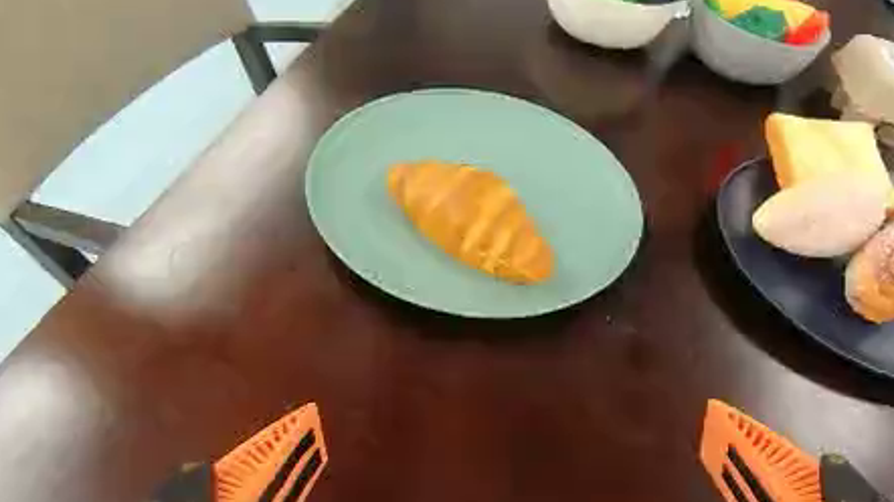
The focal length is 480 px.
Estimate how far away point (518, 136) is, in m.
0.434
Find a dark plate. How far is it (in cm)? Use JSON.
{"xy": [803, 320], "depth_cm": 36.6}
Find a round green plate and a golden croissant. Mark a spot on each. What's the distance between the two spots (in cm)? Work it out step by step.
Round green plate: pixel (350, 245), depth: about 32.5 cm
Golden croissant: pixel (470, 219), depth: about 32.2 cm
Offset in the image plane: about 8.3 cm
Depth offset = 32.5 - 32.2 = 0.3 cm
Distance = sqrt(offset in the image plane^2 + depth offset^2) = sqrt(8.3^2 + 0.3^2) = 8.3 cm
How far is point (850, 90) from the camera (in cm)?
54.9
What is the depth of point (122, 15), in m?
0.513
